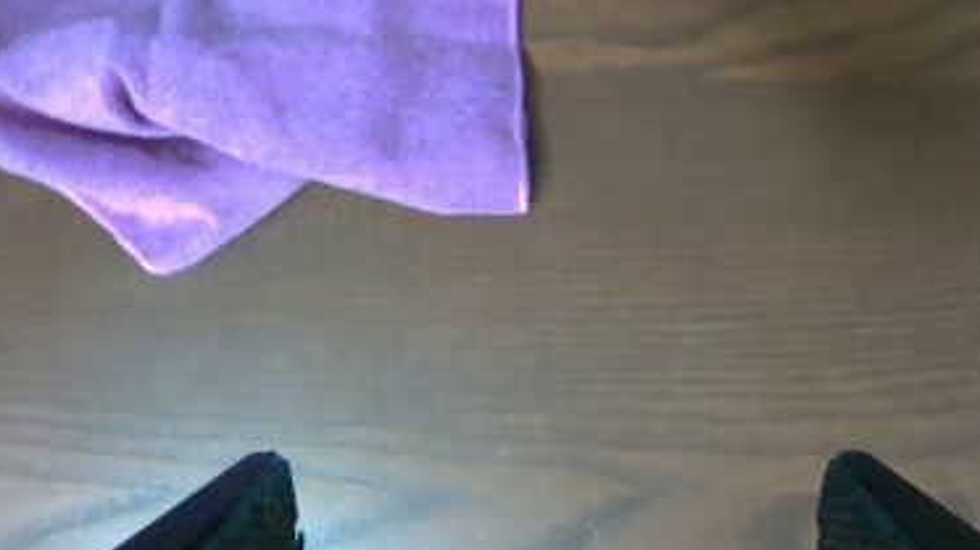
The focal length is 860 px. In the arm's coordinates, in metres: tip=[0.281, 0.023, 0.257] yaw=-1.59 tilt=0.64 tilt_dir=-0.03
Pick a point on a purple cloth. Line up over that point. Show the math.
Purple cloth: at (225, 6)
Spot straight below the gripper: (544, 426)
Error right in the picture ~ -0.132 m
Error up in the picture ~ 0.166 m
Picture right, in the arm's axes = (cos(yaw), sin(yaw)) = (cos(-1.59), sin(-1.59)) = (-0.019, -1.000)
Picture up, in the arm's axes = (-sin(yaw), cos(yaw)) = (1.000, -0.019)
Move = error right * picture right + error up * picture up = -0.132 * (-0.019, -1.000) + 0.166 * (1.000, -0.019) = (0.169, 0.129) m
Target = tip + move = (0.281, 0.023) + (0.169, 0.129) = (0.450, 0.152) m
Length of the move = sqrt(0.169**2 + 0.129**2) = 0.213 m
Lined up before moving (within 0.02 m)? 0.213 >= 0.02, so no
